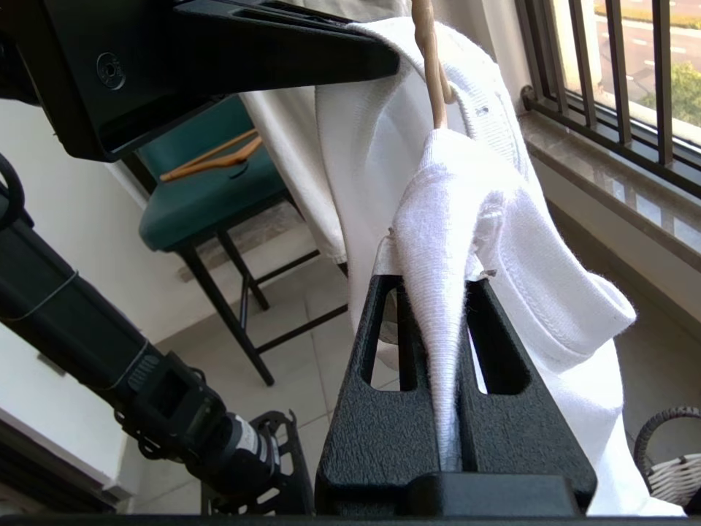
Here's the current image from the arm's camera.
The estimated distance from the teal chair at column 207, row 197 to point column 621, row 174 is ninety-two centimetres.
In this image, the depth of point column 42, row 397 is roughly one hundred twenty-three centimetres.
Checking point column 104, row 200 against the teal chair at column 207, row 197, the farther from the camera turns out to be point column 104, row 200.
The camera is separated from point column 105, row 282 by one hundred fifty centimetres.
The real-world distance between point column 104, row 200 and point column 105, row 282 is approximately twenty-six centimetres.
